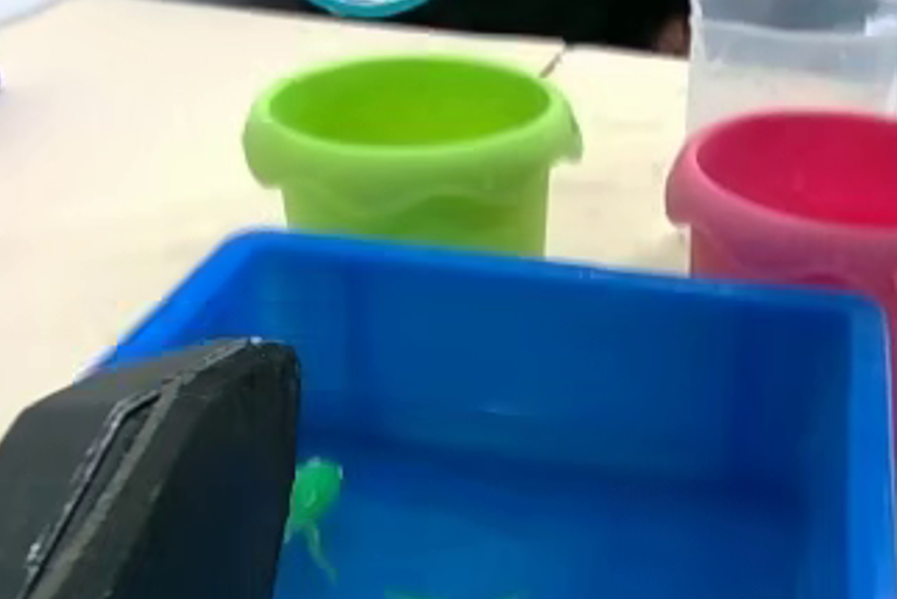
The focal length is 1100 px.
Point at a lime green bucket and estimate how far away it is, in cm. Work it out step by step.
Location: (332, 154)
Edges: (247, 128), (551, 164)
Span in the image = √((551 - 247)² + (164 - 128)²) = 306 px
True span ≈ 9.7 cm
Distance = focal length × true span / span in the image = 1100 × 9.7 / 306 = 34.9 cm
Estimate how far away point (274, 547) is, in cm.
9.2
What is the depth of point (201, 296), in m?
0.289
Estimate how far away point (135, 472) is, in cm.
6.5
